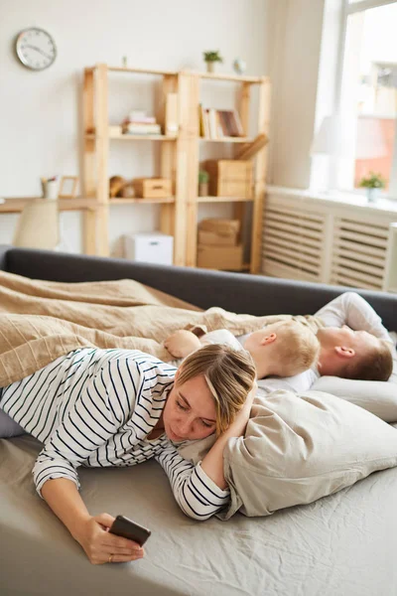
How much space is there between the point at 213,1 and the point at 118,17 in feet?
2.89

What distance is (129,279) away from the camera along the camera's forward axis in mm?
2496

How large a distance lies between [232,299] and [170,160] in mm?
2633

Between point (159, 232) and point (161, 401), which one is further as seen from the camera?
point (159, 232)

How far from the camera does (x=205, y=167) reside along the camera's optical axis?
202 inches

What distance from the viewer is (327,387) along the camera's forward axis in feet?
5.75

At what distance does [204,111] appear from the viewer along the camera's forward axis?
15.3ft

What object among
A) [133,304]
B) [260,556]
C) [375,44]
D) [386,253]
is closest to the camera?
[260,556]

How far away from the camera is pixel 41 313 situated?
6.77 feet

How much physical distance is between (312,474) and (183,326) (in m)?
0.93

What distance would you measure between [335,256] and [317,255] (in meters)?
0.24

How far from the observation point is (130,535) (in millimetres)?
1031

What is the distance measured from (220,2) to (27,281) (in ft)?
12.0

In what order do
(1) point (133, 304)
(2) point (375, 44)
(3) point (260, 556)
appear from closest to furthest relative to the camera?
(3) point (260, 556) < (1) point (133, 304) < (2) point (375, 44)

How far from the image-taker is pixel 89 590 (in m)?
1.08

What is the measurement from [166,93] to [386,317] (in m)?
3.02

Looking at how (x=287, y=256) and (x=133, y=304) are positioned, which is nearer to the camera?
(x=133, y=304)

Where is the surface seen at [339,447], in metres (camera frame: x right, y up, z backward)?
(0.32, -0.34, -1.29)

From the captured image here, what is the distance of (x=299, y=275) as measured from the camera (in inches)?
192

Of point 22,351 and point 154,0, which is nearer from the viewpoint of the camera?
point 22,351

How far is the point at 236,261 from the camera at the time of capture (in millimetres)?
5172

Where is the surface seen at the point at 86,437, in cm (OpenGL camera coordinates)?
(-24, -30, -121)

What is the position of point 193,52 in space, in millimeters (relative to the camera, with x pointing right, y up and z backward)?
(-46, 2083, -4836)
